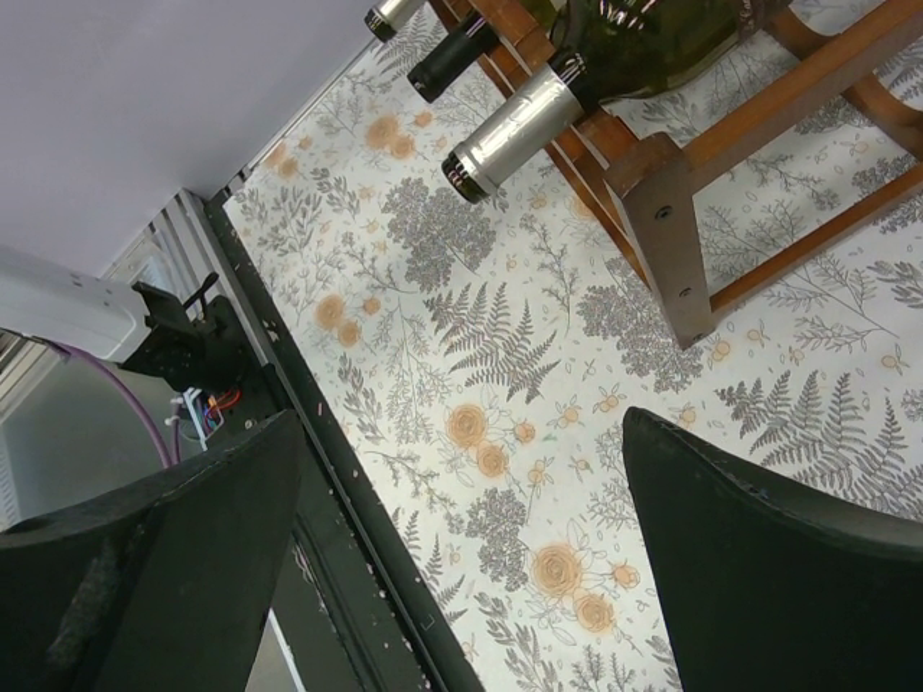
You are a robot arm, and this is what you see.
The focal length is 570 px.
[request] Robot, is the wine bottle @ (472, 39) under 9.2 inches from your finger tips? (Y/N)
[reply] N
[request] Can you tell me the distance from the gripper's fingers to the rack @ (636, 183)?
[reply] 13.0 centimetres in a straight line.
